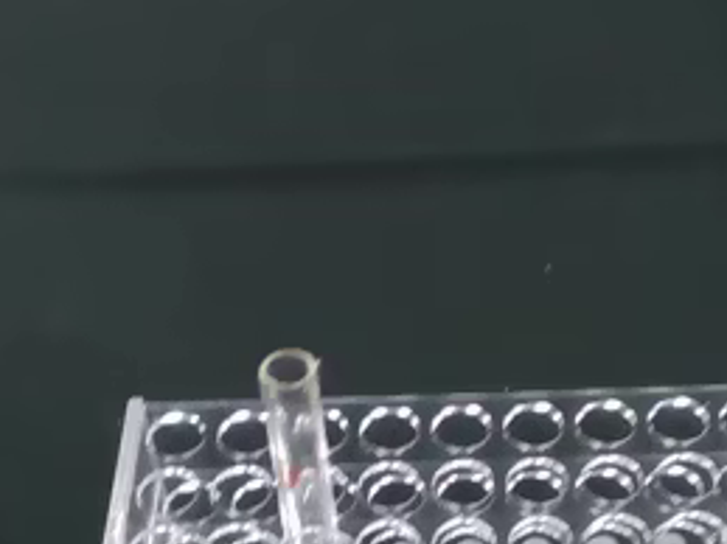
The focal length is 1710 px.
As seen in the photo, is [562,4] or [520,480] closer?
[520,480]

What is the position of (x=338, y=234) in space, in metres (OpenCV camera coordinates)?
(-0.011, -0.017, 0.750)

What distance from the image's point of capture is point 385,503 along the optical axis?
56.6 cm

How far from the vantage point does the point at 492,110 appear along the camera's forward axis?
809 millimetres

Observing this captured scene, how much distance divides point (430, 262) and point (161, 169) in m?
0.142

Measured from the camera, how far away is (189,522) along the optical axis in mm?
574

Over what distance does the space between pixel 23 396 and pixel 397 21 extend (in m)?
0.296

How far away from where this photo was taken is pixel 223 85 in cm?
83.7

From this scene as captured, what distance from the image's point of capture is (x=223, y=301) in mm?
722

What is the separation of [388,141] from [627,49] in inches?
5.25

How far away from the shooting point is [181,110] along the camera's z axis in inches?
32.50

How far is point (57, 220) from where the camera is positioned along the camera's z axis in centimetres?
76.9

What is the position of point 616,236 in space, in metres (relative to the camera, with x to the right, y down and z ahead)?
(0.109, -0.015, 0.735)

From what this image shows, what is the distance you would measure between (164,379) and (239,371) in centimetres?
3.0

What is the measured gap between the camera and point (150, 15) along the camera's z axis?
34.90 inches

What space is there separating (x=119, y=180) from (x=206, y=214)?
0.050m

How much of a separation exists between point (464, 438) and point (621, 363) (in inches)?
5.04

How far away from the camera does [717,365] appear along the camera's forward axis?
673 mm

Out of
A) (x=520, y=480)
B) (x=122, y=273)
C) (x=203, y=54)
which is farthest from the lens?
(x=203, y=54)

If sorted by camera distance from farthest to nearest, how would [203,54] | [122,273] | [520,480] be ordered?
[203,54] → [122,273] → [520,480]

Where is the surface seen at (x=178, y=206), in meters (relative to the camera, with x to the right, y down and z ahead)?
(-0.083, -0.029, 0.772)

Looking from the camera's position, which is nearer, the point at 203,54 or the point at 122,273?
the point at 122,273
